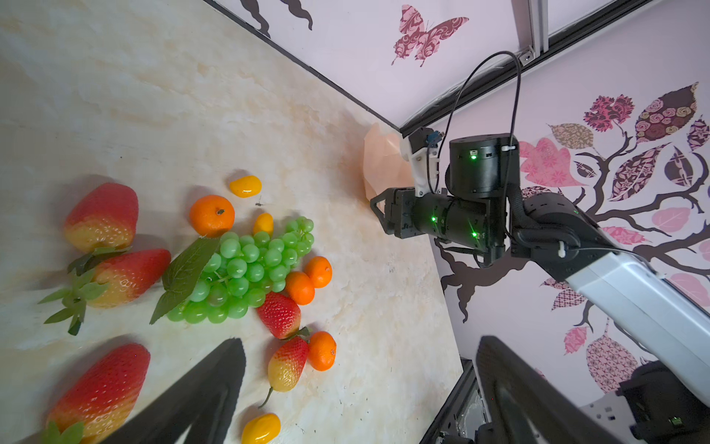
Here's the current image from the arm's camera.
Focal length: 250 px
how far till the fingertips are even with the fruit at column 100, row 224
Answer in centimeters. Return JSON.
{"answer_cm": 10.0}
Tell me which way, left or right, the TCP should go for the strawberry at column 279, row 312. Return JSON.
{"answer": "left"}
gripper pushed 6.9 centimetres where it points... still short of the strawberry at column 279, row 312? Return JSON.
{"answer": true}
